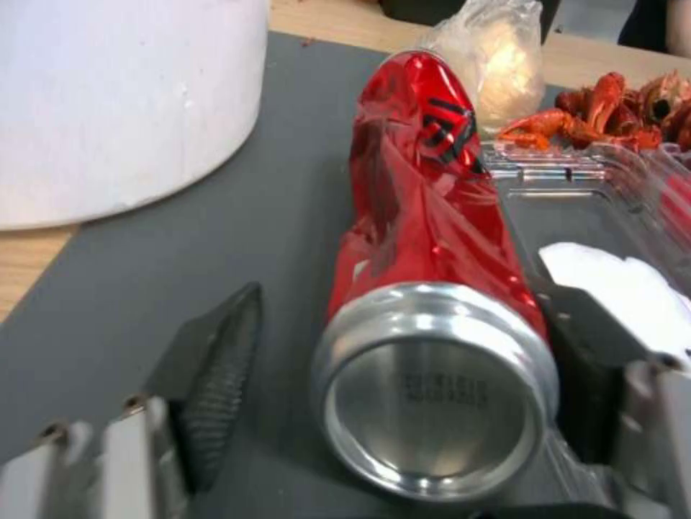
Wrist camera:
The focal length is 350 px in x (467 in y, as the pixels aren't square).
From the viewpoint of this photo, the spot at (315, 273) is 187 mm away.
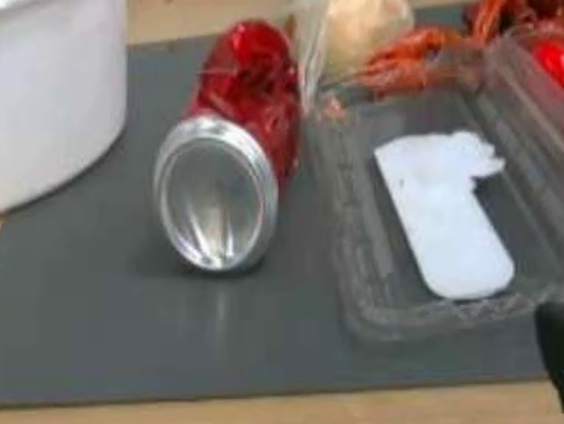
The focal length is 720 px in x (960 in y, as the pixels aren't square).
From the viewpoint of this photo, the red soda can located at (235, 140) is 301 mm away.
